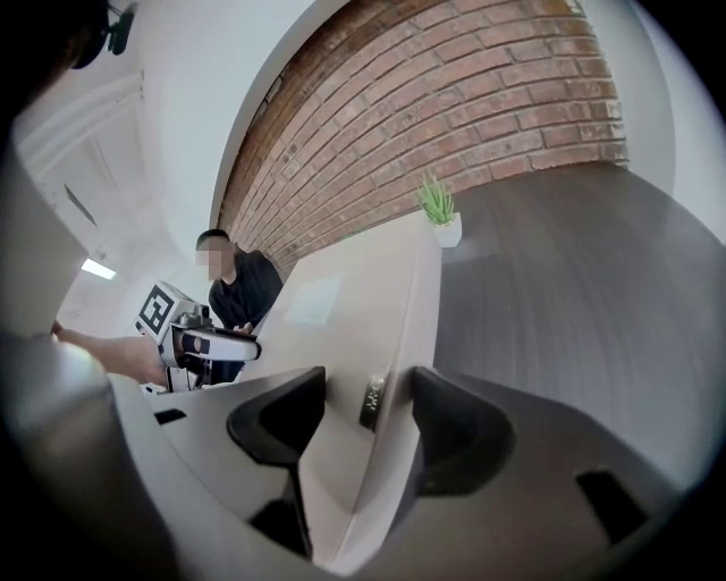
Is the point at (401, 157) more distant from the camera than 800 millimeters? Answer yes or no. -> No.
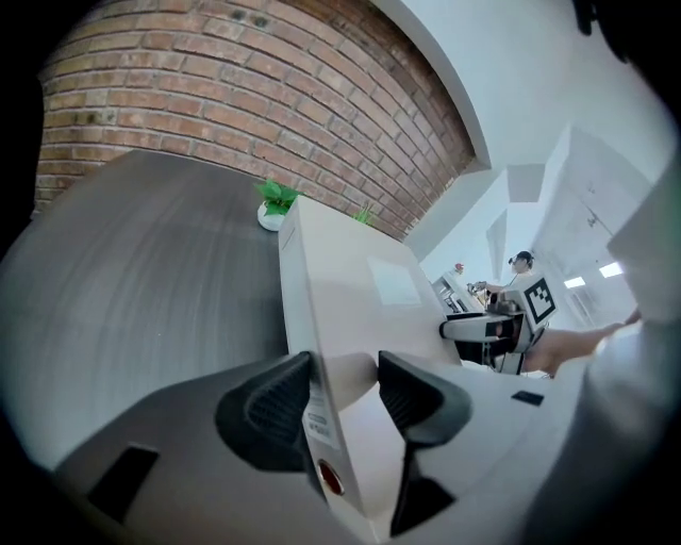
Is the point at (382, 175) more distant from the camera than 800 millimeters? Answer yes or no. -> No.
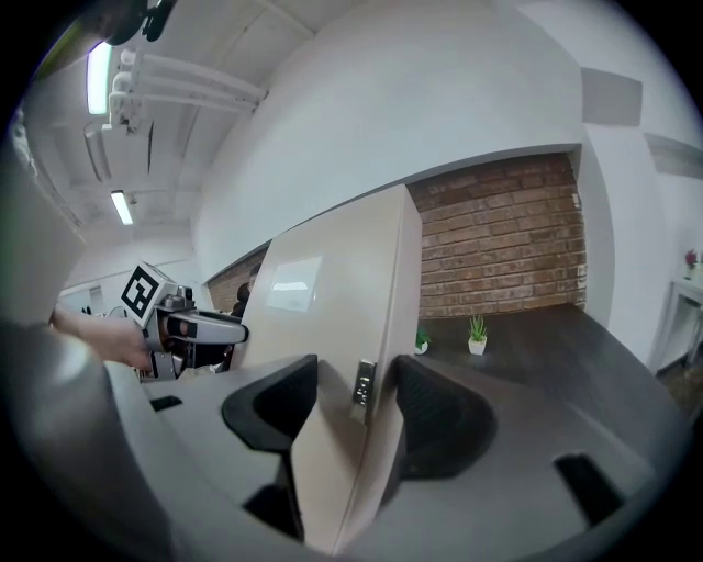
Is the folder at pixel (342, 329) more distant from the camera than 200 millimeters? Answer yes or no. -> No.
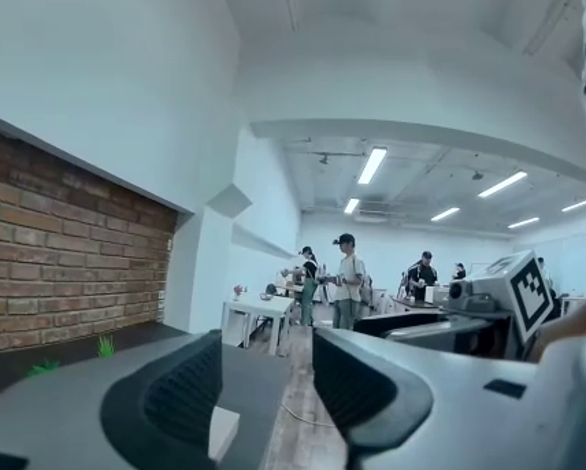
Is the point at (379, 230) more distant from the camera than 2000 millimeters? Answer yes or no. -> Yes.
